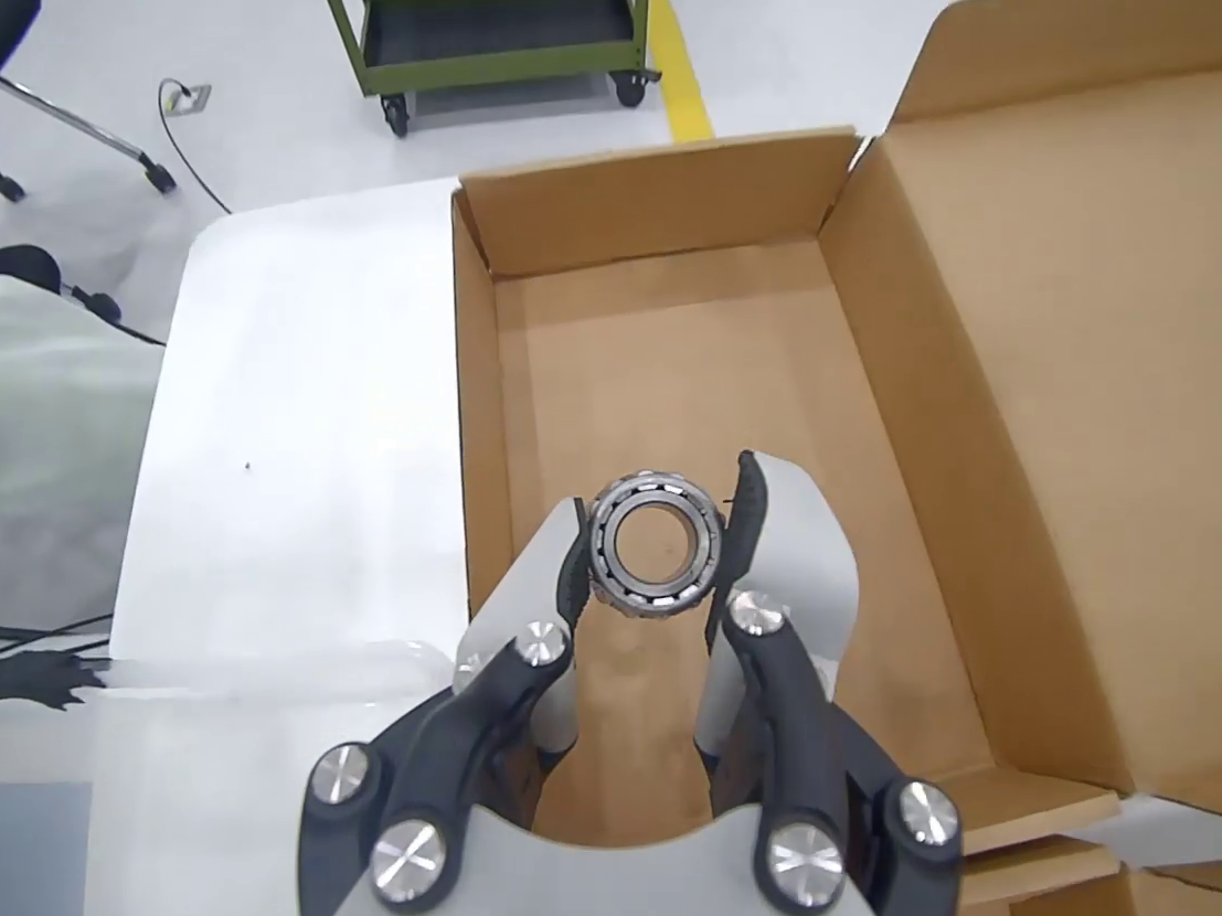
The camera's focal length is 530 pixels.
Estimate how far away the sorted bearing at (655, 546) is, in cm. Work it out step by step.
True size ≈ 3.4 cm
Edge pixels: (655, 471), (655, 617)
Size in pixels = 617 − 471 = 146 px
Distance = focal length × true size / size in pixels = 530 × 3.4 / 146 = 12.3 cm
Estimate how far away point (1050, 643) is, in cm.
18.7
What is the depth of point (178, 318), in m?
0.324
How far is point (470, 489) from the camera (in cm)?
20.9
